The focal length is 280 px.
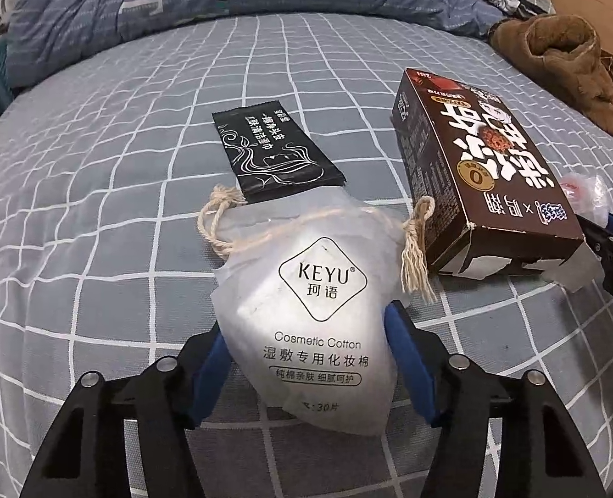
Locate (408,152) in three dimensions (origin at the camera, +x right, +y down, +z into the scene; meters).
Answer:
(0.068, -0.065, 0.174)

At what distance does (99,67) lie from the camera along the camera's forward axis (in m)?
0.382

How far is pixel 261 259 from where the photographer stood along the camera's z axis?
0.103m

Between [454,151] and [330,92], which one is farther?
[330,92]

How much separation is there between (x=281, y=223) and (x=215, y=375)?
0.220 ft

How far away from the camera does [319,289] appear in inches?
3.72

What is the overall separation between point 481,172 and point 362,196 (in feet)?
0.233

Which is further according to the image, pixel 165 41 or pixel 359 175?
pixel 165 41

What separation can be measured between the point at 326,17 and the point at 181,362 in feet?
2.304

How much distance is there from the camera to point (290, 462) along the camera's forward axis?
9.1cm

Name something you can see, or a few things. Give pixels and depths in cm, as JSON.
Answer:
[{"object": "grey checked bed sheet", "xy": [108, 214], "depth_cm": 15.2}, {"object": "black sachet", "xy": [273, 155], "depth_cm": 17.8}, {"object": "white drawstring cosmetic-cotton pouch", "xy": [314, 288], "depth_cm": 9.5}]

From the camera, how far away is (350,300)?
0.094 metres

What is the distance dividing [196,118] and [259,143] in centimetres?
7.9

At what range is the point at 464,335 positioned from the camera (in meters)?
0.120

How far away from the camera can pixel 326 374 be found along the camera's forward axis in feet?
0.282

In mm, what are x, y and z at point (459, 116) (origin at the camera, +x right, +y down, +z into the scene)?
(93, -80, 140)

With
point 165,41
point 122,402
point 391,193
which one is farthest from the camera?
point 165,41

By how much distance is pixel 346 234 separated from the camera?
107mm
